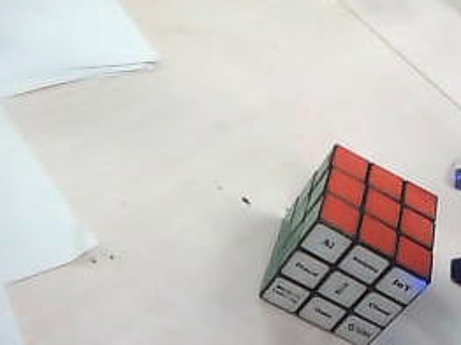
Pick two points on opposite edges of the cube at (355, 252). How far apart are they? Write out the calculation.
Physical size: about 7.9 cm
Edges: (318, 327), (394, 174)
Apparent size = sqrt((394 - 318)^2 + (327 - 174)^2) = 171 px
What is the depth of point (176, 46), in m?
0.46
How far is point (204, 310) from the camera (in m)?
0.34
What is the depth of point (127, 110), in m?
0.40
